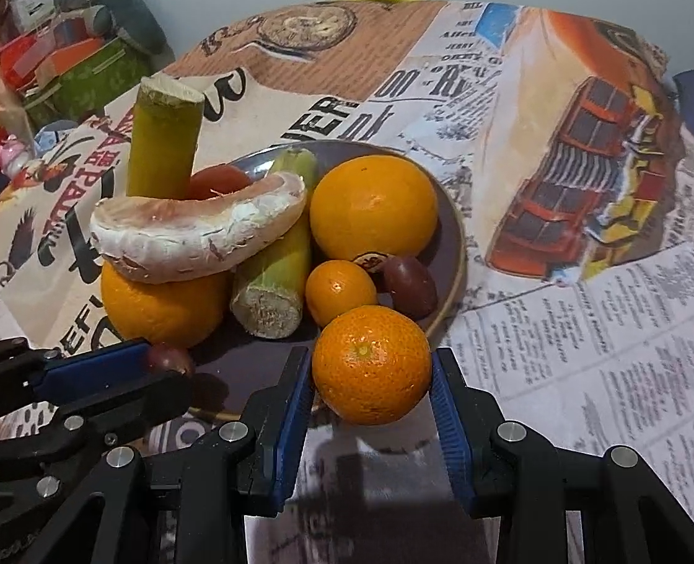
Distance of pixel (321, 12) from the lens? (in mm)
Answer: 442 mm.
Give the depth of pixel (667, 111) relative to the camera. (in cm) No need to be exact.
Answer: 25 cm.
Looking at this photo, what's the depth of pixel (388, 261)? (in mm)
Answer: Its depth is about 165 mm.
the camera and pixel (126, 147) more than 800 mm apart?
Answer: No
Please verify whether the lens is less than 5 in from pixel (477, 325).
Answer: No
